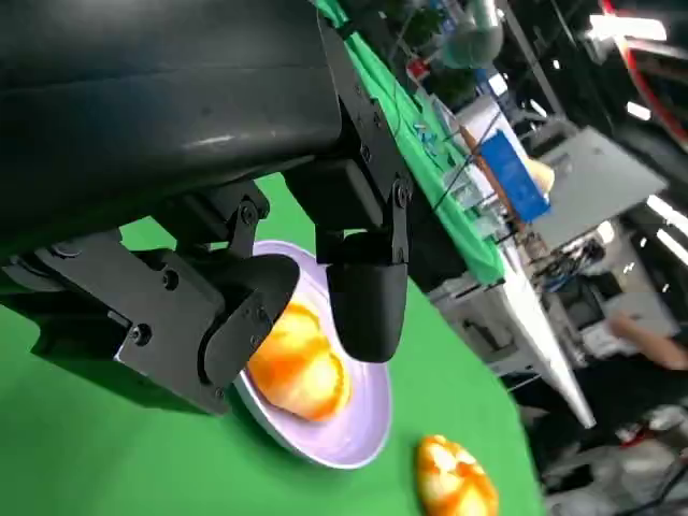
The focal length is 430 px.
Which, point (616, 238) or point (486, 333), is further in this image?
point (616, 238)

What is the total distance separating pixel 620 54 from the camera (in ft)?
16.59

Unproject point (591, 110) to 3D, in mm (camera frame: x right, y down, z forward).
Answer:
(3106, -1927, 5386)

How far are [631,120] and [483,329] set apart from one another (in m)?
3.94

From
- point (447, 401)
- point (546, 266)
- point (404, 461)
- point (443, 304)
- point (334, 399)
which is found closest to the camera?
point (334, 399)

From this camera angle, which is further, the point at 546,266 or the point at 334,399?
the point at 546,266

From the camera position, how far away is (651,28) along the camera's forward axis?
15.467 ft

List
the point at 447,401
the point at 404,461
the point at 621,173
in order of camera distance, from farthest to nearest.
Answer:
the point at 621,173 > the point at 447,401 > the point at 404,461

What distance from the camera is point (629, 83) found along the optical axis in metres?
5.19

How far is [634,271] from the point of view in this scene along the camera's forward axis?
16.223 ft

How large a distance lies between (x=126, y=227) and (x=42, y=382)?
0.12 meters

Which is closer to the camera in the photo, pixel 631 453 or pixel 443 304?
pixel 443 304

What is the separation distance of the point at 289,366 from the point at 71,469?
134 millimetres

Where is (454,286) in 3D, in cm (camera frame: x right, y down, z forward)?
(26.1, 6.8, 106.3)

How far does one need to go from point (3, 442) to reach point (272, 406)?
0.16 metres

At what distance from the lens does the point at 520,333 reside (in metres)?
1.18

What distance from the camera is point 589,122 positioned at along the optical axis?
5430 mm

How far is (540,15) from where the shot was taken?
16.339 ft

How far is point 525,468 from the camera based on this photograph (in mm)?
694

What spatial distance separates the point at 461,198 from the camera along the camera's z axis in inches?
39.06

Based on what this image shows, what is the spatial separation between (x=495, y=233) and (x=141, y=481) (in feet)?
3.33

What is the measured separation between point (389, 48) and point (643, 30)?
532.4cm

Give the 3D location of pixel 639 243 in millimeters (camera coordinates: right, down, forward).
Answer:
(3440, -192, 4988)
